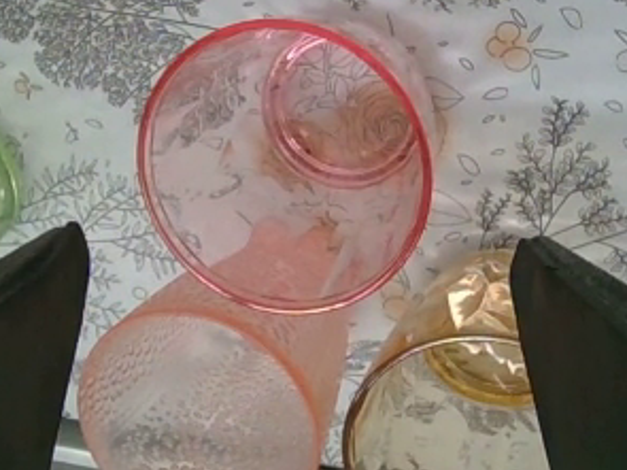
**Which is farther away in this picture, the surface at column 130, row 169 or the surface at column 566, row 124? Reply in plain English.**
The surface at column 130, row 169.

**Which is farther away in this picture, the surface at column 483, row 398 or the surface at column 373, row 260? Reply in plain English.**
The surface at column 483, row 398.

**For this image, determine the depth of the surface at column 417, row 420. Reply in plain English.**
Estimated at 12.2 in.

